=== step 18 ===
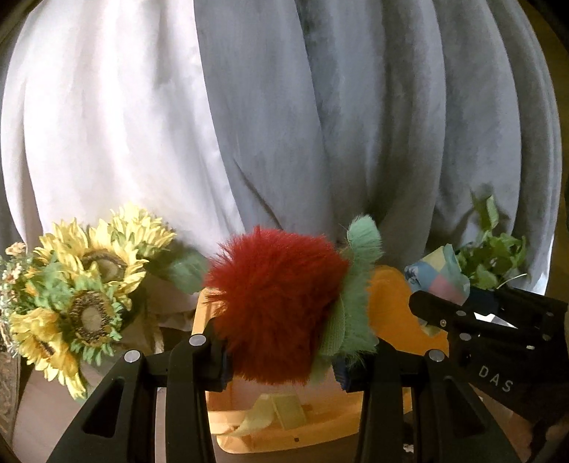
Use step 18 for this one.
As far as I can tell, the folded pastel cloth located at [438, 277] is 12.6cm from the camera.
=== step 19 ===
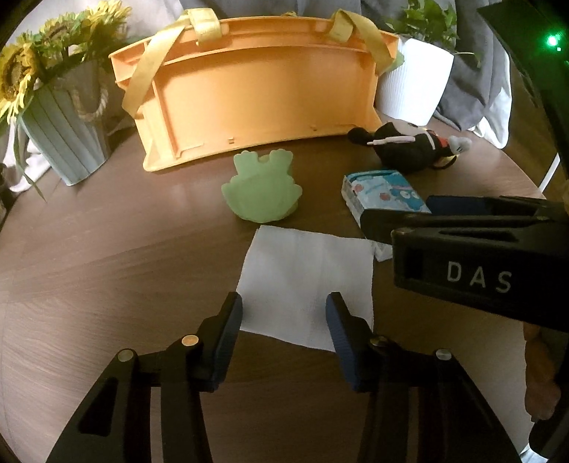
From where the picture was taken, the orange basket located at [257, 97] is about 19.4cm away.
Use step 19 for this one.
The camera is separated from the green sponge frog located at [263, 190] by 15.1cm.
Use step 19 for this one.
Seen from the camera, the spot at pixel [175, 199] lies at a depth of 18.9cm.
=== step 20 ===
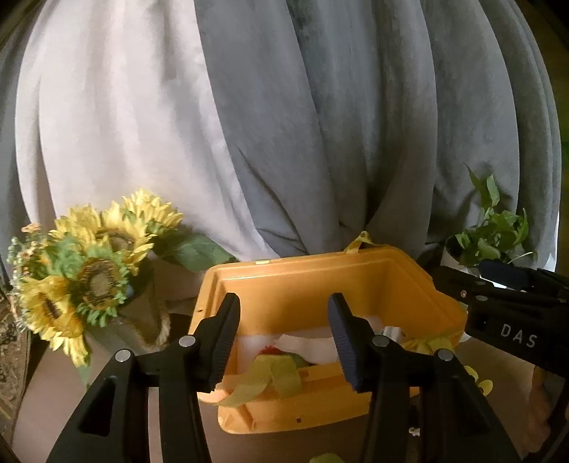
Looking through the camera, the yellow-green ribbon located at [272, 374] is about 14.3cm away.
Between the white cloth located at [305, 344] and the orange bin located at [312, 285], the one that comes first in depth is the white cloth.
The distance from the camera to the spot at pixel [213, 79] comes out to 29.9cm.
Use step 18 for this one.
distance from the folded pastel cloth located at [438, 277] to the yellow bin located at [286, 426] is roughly 15.6cm
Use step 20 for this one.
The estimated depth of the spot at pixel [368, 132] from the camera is 36.4cm.
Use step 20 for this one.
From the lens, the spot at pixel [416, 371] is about 6.0cm away.
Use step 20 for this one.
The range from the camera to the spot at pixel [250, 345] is 33.1cm.
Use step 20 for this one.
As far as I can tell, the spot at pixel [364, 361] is 6.8cm from the camera.
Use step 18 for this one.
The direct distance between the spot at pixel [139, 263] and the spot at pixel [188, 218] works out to 11.2cm.
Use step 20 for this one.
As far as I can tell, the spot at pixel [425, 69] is 20.5cm from the camera.
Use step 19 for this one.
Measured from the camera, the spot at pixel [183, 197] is 19.0cm away.
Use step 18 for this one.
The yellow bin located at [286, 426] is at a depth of 12.7cm.
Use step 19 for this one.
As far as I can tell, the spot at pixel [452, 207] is 12.8cm from the camera.
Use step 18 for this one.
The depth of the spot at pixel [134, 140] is 23.5cm.
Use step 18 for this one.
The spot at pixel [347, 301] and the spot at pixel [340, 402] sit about 13.4cm from each other.
